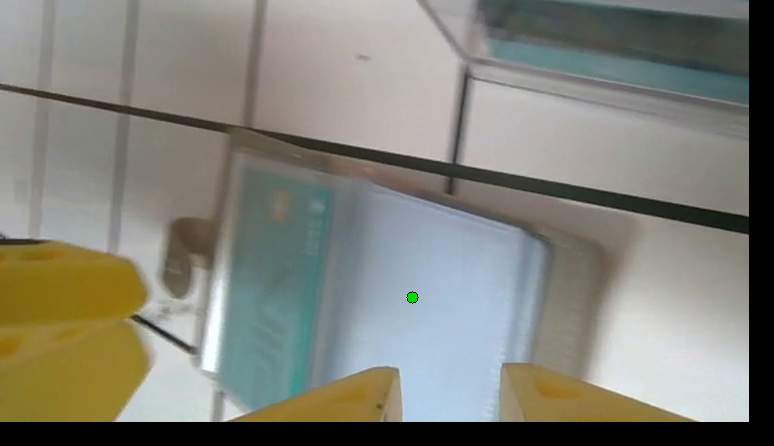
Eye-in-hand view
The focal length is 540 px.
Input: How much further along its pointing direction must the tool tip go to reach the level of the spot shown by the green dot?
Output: About 62 millimeters.
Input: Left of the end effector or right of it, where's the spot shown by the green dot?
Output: Left!
